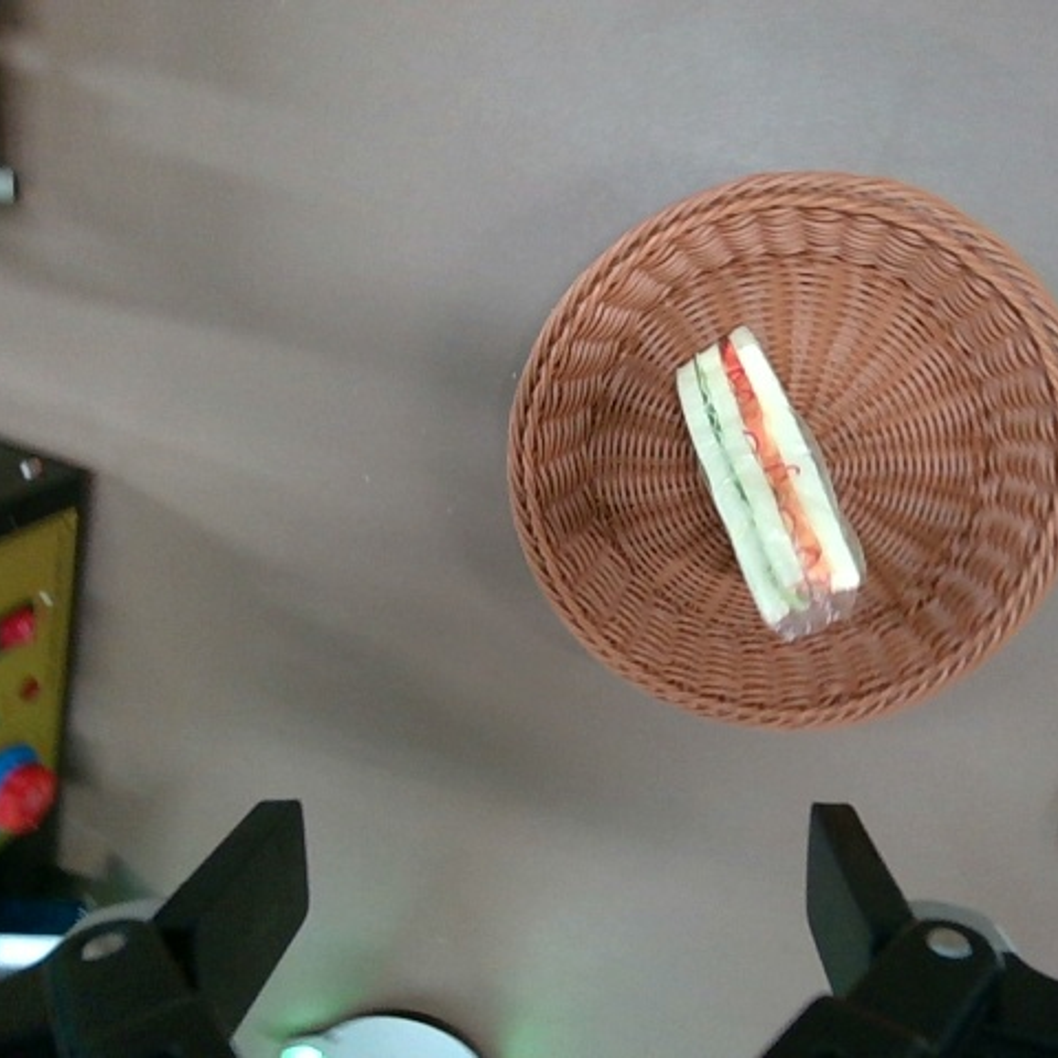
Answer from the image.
Side to side, the width of the basket is about 28.9 centimetres.
Seen from the camera, of the basket and the sandwich the further one is the basket.
